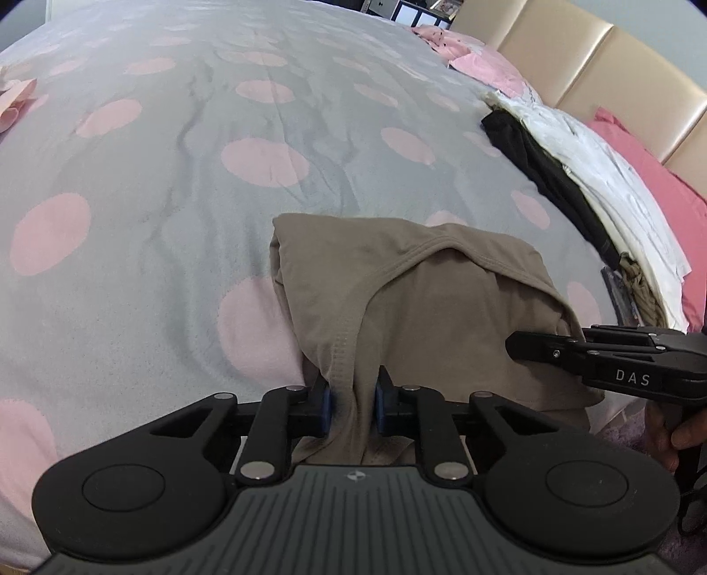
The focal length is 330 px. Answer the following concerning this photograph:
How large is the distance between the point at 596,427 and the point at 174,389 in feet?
1.137

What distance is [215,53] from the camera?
37.2 cm

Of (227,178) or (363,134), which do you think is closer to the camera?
(227,178)

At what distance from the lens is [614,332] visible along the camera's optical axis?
187 millimetres

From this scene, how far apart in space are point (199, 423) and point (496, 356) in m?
0.169

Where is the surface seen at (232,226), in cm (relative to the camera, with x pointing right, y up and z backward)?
(-8.0, 4.6, -20.3)

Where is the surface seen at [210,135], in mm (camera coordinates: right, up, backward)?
(-128, 143, -249)

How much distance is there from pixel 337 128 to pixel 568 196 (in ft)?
1.238

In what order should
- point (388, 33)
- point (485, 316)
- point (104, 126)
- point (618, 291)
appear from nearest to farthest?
point (485, 316) → point (104, 126) → point (618, 291) → point (388, 33)

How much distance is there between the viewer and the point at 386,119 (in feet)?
1.251

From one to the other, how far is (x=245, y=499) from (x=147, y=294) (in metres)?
0.149

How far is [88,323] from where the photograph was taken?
136 millimetres

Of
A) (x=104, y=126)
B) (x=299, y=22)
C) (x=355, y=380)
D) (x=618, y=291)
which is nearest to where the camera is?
(x=355, y=380)

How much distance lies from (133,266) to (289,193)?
0.411ft

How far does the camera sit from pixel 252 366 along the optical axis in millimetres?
160

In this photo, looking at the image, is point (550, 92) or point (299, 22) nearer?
point (299, 22)

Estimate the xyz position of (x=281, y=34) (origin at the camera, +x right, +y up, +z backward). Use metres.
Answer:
(-0.156, 0.557, -0.527)

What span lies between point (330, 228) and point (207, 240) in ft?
0.277

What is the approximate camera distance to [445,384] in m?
0.168

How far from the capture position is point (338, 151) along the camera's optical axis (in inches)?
11.62

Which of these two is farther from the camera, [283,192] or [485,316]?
[283,192]

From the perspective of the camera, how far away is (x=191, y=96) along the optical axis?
0.278m

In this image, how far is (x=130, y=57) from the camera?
310 mm
